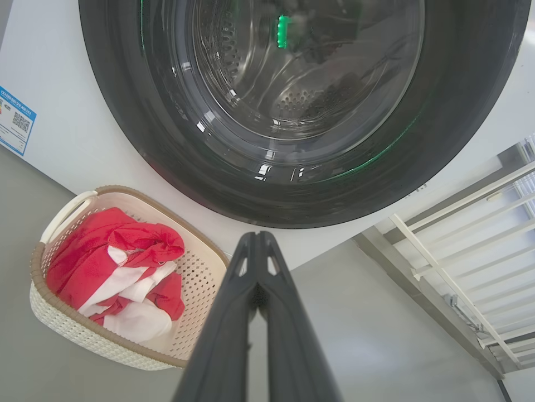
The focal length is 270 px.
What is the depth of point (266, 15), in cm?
34.3
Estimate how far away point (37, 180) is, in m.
0.511
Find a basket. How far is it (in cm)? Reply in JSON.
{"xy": [198, 274], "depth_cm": 56.8}
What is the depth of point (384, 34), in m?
0.309
